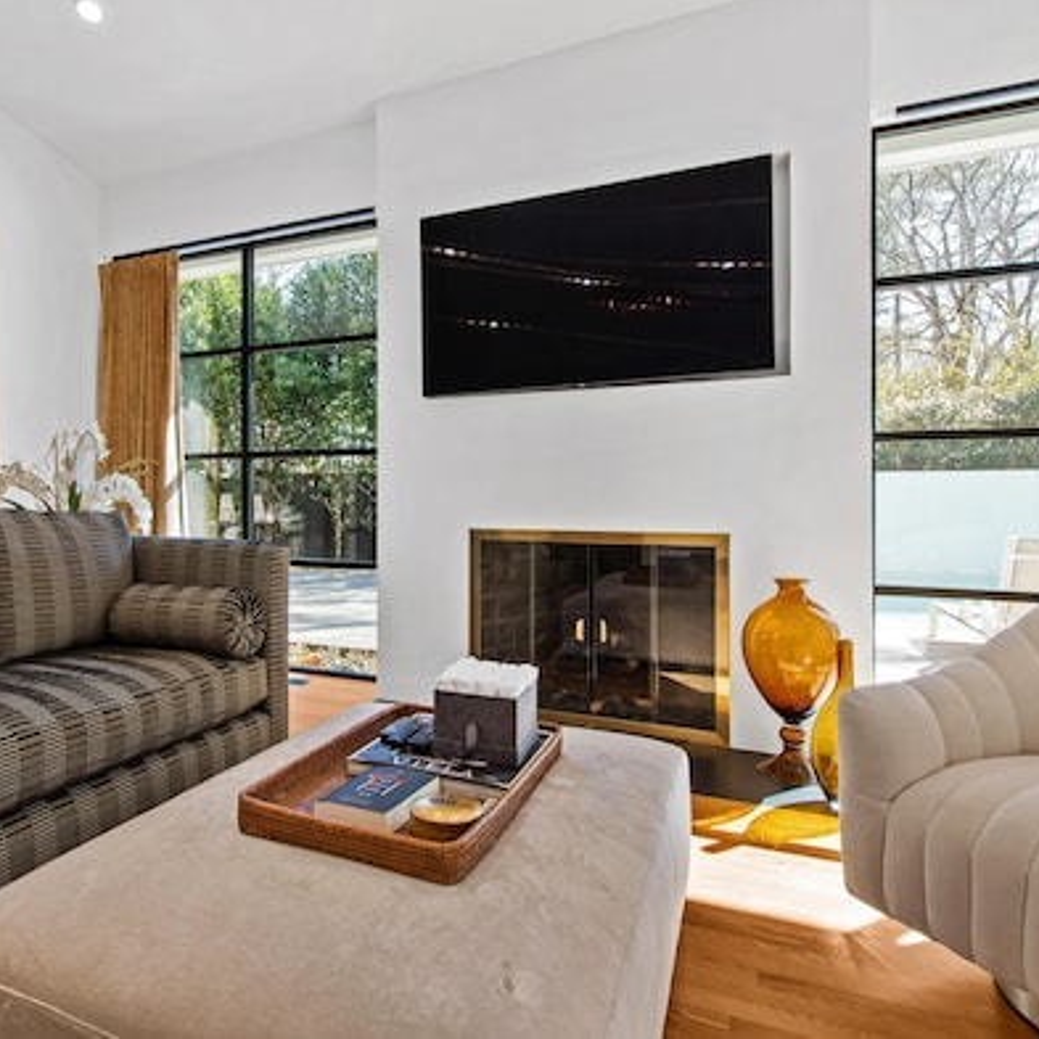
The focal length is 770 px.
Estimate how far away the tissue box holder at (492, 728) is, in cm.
142.8
